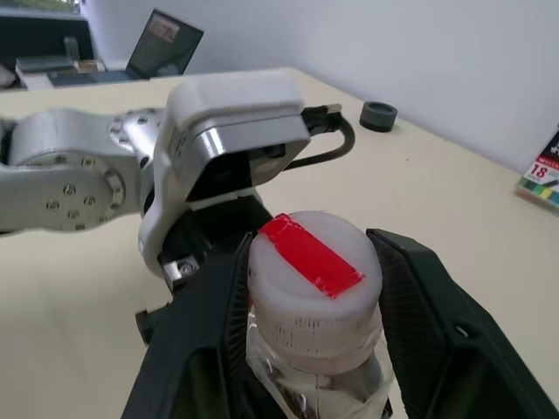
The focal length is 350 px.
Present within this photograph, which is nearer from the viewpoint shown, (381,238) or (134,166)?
(381,238)

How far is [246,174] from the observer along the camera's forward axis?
0.13 meters

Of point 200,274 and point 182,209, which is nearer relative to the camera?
point 200,274

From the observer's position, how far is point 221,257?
81 millimetres

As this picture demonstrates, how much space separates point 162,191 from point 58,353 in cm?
16.4

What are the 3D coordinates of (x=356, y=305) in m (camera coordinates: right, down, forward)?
(0.019, 0.023, 0.081)

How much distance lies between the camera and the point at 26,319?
0.805 feet

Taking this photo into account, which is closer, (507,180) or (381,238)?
(381,238)

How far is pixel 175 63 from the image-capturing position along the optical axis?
1.00 metres

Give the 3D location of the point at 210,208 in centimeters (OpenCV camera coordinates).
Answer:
(-3.0, 0.0, 15.6)

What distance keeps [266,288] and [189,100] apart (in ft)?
0.20

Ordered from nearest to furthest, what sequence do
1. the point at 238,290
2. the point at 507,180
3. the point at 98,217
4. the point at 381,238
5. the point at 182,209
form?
the point at 238,290, the point at 381,238, the point at 182,209, the point at 98,217, the point at 507,180

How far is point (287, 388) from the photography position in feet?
0.35

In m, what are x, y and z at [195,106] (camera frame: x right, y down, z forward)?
(-0.024, -0.031, 0.102)

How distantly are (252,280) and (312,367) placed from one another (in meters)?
0.03

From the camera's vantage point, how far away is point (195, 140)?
0.346ft

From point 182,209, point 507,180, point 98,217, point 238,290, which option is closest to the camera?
point 238,290

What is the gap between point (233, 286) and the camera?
0.232 ft

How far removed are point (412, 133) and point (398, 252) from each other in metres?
0.64

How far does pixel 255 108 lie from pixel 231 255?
5.2cm

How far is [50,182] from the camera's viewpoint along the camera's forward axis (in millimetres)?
171

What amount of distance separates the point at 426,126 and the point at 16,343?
0.70 m

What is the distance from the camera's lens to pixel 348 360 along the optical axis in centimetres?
9.3
